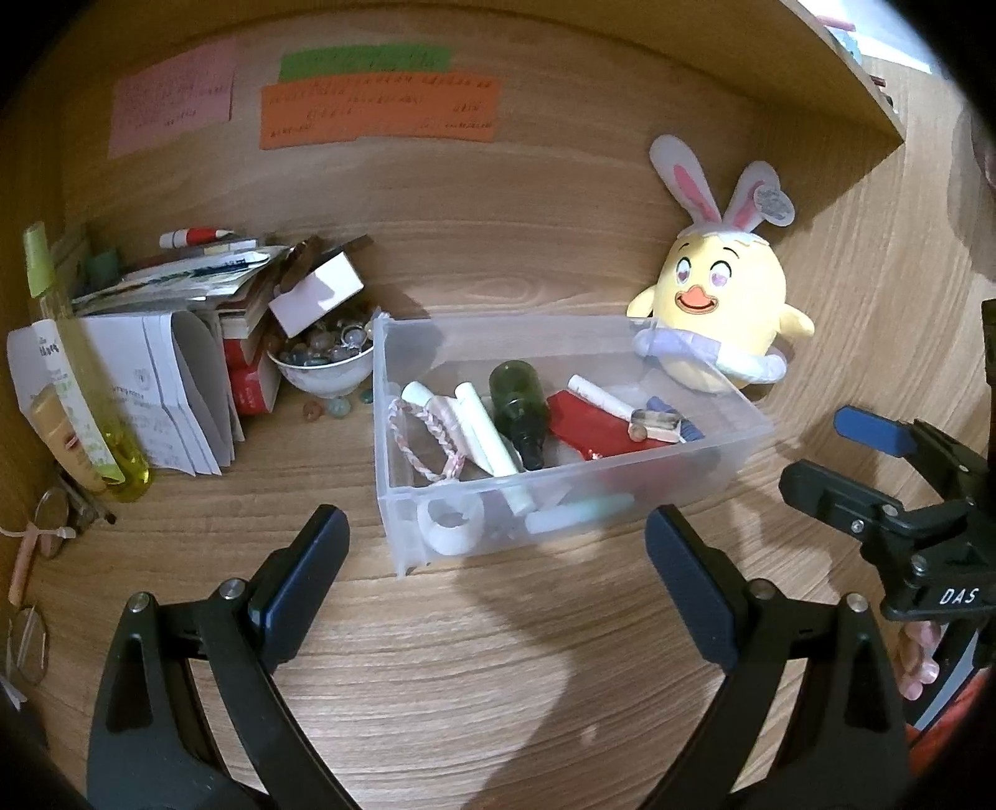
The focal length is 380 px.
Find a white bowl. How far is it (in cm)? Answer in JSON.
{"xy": [324, 374], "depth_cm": 26.7}
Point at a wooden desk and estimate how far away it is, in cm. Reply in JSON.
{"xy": [498, 655], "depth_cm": 16.8}
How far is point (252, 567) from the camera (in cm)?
18.3
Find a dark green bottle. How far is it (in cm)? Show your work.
Location: (521, 409)
Opposite edges: (493, 419), (548, 411)
Size in pixels = √((548 − 493)² + (419 − 411)²) = 56 px
True size ≈ 4.0 cm
Depth = focal length × true size ÷ size in pixels = 380 × 4.0 ÷ 56 = 27.1 cm
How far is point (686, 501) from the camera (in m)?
0.254
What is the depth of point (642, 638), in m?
0.177
